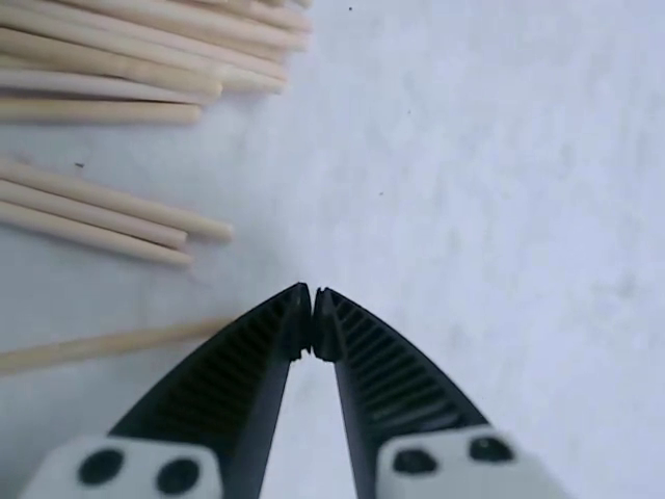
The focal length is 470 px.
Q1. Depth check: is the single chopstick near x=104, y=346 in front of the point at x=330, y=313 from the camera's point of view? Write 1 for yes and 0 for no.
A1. 0

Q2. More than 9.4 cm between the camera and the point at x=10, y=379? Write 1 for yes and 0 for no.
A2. 1

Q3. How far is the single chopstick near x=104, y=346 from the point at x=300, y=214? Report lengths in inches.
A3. About 3.1 in, straight-line.

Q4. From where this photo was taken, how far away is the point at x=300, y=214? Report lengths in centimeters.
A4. I'd estimate 17.1 cm.

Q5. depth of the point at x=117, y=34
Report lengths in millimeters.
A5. 150 mm.

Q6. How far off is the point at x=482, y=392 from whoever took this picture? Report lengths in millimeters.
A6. Approximately 190 mm.

